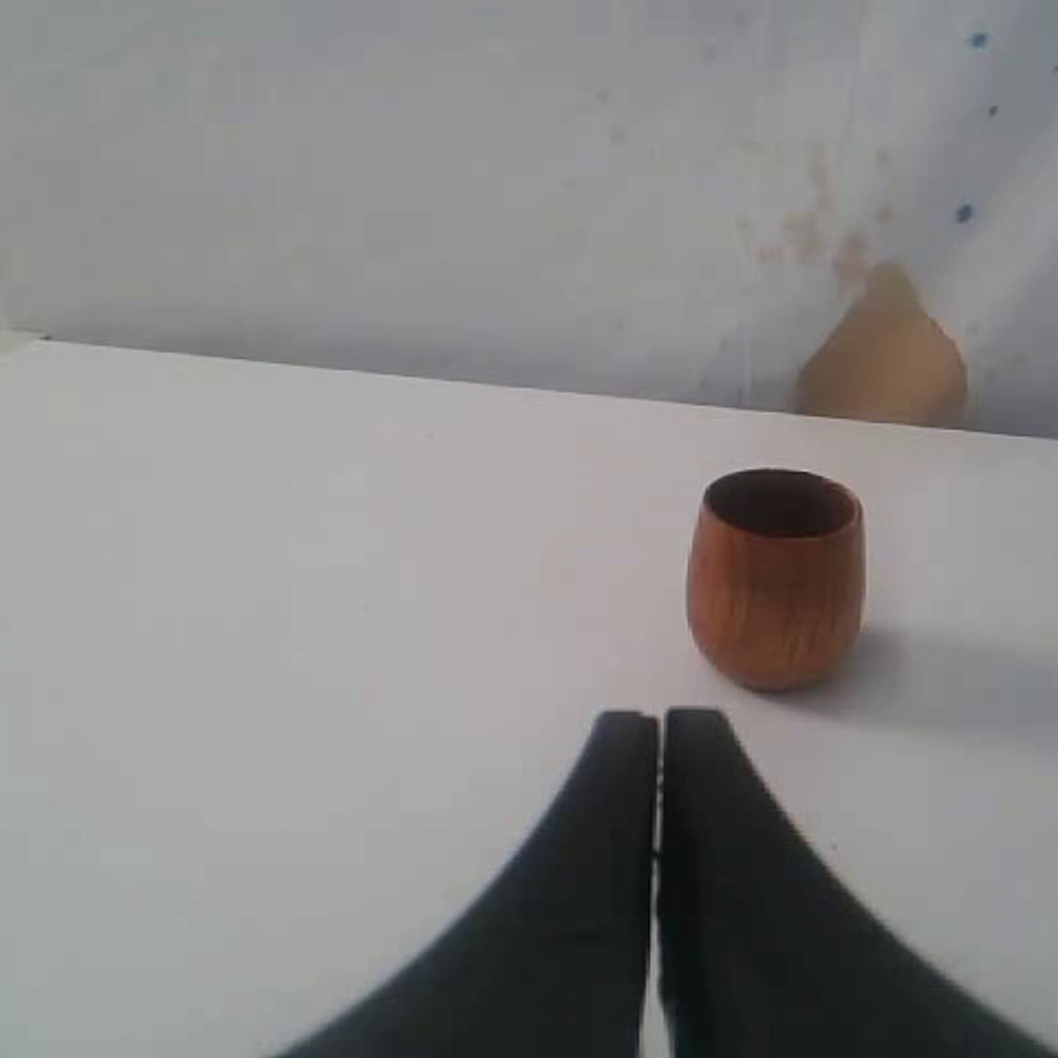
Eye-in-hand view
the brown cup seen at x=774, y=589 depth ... 42.5 centimetres.
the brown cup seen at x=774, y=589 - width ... 7.2 centimetres.
